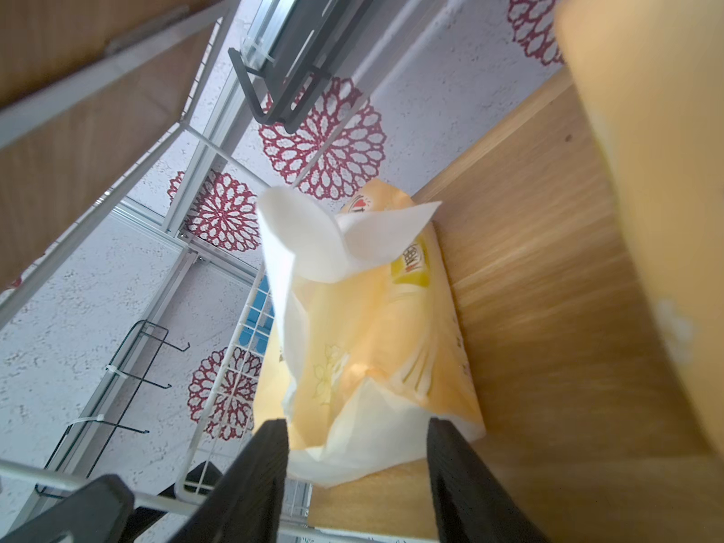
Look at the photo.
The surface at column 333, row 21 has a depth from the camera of 310 millimeters.
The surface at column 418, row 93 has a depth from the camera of 435 millimeters.
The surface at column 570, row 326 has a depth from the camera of 111 millimeters.
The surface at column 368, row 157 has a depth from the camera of 505 millimeters.
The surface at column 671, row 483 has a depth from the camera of 77 millimeters.
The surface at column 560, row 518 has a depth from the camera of 89 millimeters.
